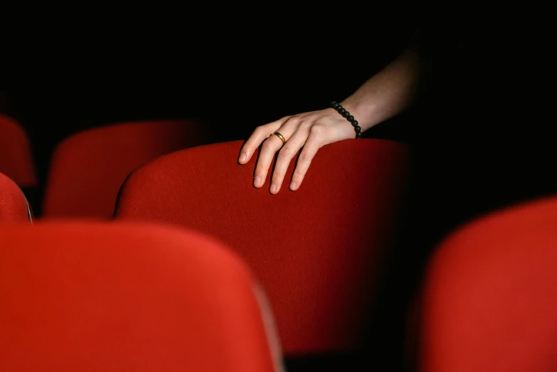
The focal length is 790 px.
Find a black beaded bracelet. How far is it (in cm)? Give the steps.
Pixel: (347, 117)
Edges: (333, 100), (361, 137)
Apparent size = sqrt((361 - 333)^2 + (137 - 100)^2) = 46 px
True size ≈ 6.5 cm
Distance = focal length * true size / apparent size = 790 * 6.5 / 46 = 111.6 cm
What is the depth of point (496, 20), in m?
1.257
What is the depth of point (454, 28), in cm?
121.4
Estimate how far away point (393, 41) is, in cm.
148.2
